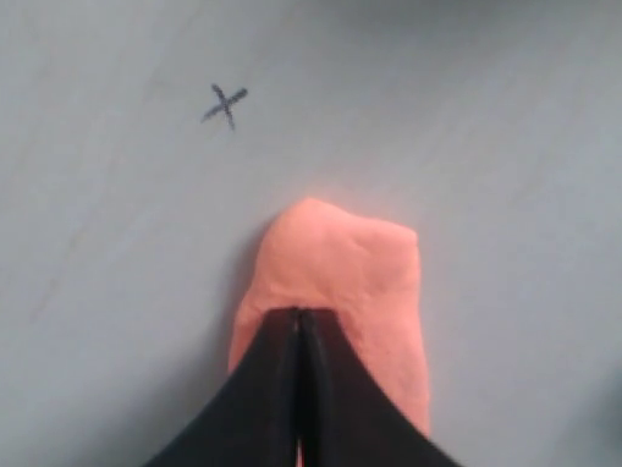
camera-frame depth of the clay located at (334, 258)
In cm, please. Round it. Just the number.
11
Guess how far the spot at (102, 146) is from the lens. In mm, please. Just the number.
104
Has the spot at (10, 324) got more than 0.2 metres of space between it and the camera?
No.
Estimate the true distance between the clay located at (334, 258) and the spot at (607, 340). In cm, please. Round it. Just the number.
6
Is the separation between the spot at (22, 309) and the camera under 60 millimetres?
No.
